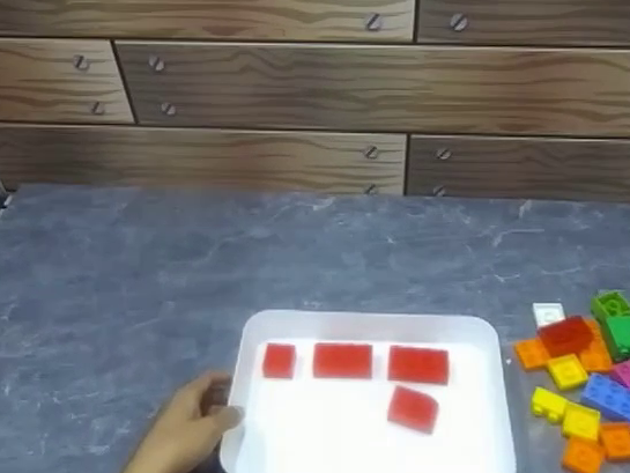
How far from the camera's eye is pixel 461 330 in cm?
67.0

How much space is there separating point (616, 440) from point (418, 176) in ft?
1.308

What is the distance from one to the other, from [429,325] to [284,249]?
0.723 ft

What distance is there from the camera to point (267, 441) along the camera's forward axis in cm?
63.0

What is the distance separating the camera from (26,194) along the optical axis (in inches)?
35.94

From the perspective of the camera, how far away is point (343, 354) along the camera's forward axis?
2.231 ft

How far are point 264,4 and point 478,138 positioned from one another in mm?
311

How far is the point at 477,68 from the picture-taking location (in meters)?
0.714

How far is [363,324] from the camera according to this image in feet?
2.280

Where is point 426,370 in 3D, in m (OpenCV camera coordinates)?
(0.119, 0.141, 0.664)

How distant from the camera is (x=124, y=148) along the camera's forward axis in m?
0.861

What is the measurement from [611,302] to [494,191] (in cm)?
21.8

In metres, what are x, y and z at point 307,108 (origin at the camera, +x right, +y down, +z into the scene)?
(-0.009, -0.161, 0.779)

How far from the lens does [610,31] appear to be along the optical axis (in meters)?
0.661

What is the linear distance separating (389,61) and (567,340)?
370 millimetres

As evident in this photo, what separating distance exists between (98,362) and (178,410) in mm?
178

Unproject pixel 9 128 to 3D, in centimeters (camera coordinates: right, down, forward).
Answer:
(-40.7, -14.6, 85.8)

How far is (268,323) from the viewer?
2.279 feet
